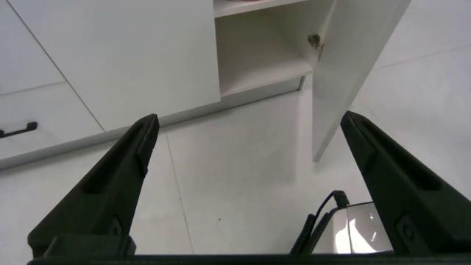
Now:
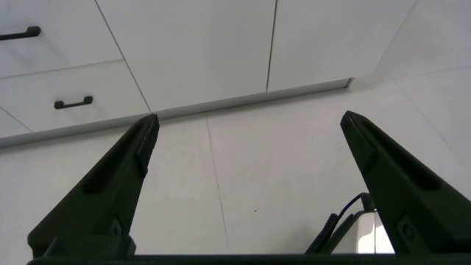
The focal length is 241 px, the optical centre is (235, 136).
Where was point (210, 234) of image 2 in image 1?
[175, 249]
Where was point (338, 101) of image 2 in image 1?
[292, 104]
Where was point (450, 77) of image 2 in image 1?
[389, 72]
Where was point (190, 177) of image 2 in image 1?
[152, 194]
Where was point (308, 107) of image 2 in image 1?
[265, 111]
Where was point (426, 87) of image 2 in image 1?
[370, 83]
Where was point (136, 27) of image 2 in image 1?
[74, 48]
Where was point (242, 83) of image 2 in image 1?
[195, 94]
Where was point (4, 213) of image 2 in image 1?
out of view
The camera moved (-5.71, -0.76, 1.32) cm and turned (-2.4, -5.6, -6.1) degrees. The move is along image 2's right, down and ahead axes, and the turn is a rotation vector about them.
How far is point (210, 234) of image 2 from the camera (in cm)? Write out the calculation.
Same point in image 1: (175, 249)
Lens distortion: small
With the camera's turn undone = (175, 249) rotated by (2.4, 5.6, 6.1) degrees = (190, 229)
Parallax in x = 190 − 210 = -20 px
Pixels from centre = 190 − 235 = -45 px
Depth = (focal length × move right − pixels from centre × move ahead) ÷ parallax = (241 × (-5.71) − (-45) × 1.32) ÷ (-20) = (-1376.11 − (-59.4)) ÷ (-20) = -1316.71 ÷ (-20) = 65.8 cm
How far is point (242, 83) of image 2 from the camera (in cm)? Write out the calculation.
Same point in image 1: (195, 94)
Lens distortion: small
With the camera's turn undone = (195, 94) rotated by (2.4, 5.6, 6.1) degrees = (224, 81)
Parallax in x = 224 − 242 = -18 px
Pixels from centre = 224 − 235 = -11 px
Depth = (focal length × move right − pixels from centre × move ahead) ÷ parallax = (241 × (-5.71) − (-11) × 1.32) ÷ (-18) = (-1376.11 − (-14.52)) ÷ (-18) = -1361.59 ÷ (-18) = 75.6 cm
